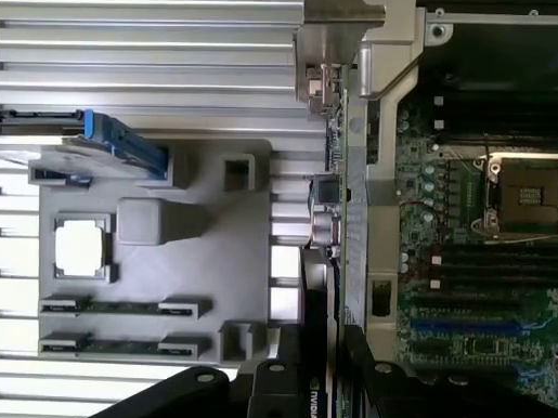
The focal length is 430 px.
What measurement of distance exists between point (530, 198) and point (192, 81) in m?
0.325

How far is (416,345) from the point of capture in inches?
14.50

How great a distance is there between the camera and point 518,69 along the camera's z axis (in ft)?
1.060

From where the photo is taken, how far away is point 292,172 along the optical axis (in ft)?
1.325

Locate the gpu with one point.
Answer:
[335, 211]

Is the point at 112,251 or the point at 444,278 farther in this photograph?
the point at 112,251

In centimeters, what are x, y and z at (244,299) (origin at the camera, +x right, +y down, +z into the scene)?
(-3.2, 8.5, 39.6)

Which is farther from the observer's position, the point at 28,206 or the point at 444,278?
the point at 28,206

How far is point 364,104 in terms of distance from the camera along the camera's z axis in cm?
24.6

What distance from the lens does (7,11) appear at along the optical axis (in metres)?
0.423

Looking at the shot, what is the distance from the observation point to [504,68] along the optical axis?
0.322 metres

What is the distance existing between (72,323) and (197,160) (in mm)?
194

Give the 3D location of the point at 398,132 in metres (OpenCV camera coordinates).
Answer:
(0.105, -0.067, 0.377)

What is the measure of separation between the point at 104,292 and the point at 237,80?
23.6 cm

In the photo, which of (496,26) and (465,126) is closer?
(496,26)

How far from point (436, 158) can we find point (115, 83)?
12.07 inches

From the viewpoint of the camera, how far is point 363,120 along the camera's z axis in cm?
24.5

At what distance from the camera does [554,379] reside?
362 millimetres
